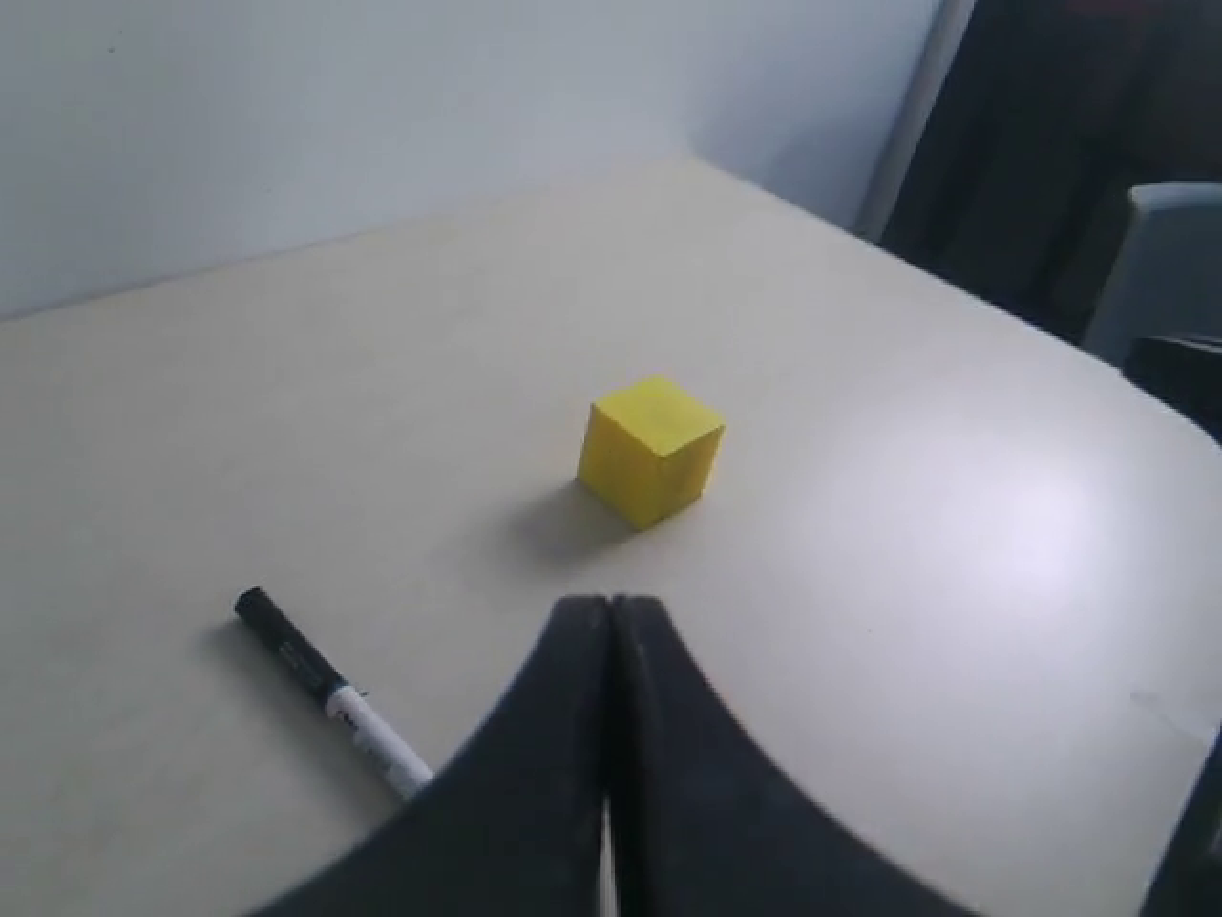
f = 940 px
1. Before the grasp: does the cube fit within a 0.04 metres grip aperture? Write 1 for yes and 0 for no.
0
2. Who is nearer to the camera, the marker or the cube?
The marker
